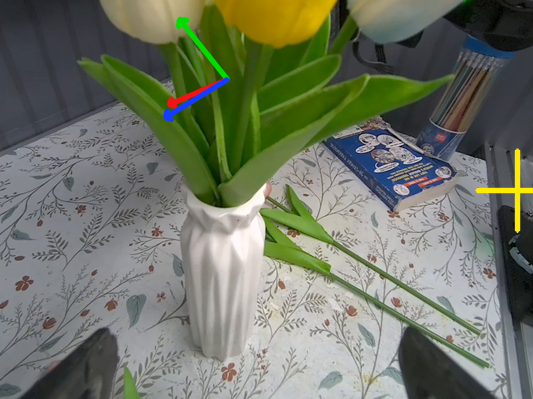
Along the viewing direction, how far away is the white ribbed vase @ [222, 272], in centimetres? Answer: Looks like 18.8 cm.
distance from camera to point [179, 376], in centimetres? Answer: Around 26.7 cm.
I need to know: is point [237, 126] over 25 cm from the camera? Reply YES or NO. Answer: NO
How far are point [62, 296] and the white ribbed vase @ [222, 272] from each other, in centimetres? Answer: Straight line: 22.2 cm.
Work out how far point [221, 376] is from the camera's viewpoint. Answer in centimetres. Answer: Roughly 27.1 cm.
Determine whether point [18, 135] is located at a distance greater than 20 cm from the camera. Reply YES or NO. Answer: YES
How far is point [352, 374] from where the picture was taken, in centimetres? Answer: 28.6 cm from the camera.
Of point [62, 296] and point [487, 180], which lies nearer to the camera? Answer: That's point [62, 296].
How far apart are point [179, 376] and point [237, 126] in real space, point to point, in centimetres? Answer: roughly 23.8 cm
